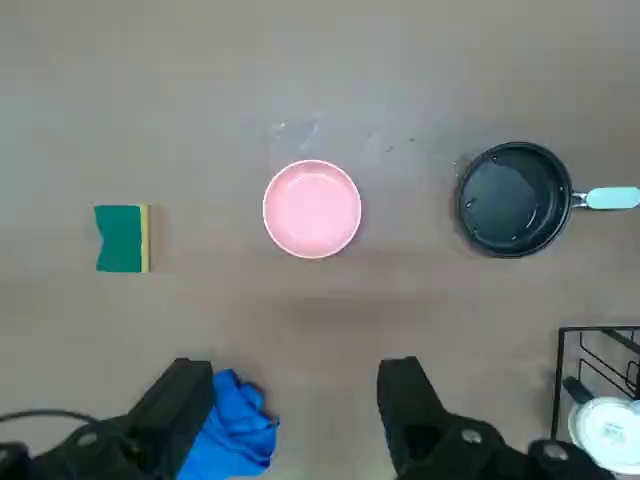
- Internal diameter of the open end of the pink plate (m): 0.127
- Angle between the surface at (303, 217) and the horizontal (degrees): 4
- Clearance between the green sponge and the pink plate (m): 0.180
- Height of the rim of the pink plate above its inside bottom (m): 0.039
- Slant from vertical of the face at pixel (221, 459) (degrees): 82
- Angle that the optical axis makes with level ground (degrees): 81
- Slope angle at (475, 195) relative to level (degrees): 1
